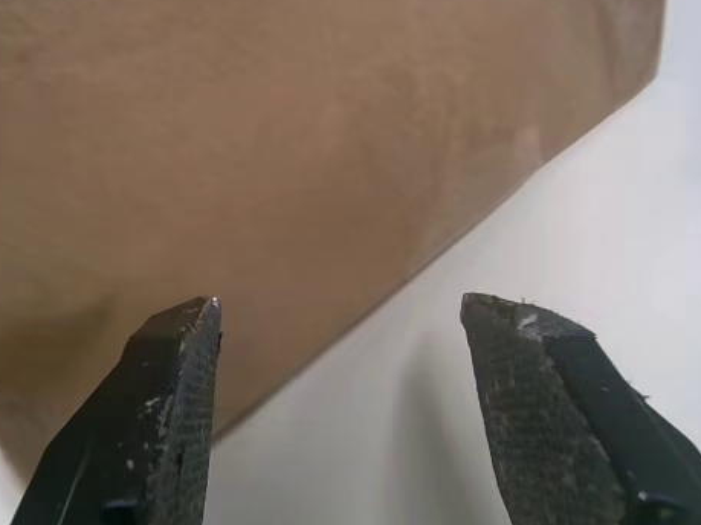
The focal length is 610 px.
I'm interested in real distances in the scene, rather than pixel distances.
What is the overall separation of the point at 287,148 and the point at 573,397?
0.062 metres

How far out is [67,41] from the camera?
0.079 meters

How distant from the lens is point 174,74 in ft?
0.301

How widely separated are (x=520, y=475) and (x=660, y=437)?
2.2 centimetres

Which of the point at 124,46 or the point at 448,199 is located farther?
the point at 448,199

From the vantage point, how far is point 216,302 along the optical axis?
0.094m

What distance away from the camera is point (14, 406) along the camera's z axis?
8.8cm

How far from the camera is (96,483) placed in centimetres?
6.1

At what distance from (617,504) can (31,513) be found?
59 mm

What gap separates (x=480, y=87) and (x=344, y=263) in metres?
0.051

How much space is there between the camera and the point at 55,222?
8.4cm

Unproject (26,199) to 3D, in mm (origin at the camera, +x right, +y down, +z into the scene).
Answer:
(-44, -9, 81)

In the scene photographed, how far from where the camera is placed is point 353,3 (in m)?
0.108

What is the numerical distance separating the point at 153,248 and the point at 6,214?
0.024m

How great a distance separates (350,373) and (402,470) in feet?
0.077

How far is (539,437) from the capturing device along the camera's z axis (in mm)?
78

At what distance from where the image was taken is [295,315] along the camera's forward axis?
0.129m

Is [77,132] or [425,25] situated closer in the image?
[77,132]

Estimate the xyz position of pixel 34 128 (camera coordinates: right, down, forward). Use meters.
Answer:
(-0.043, -0.018, 0.079)

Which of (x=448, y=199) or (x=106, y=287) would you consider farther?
(x=448, y=199)

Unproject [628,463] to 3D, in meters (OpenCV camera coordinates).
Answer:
(0.028, 0.020, 0.064)
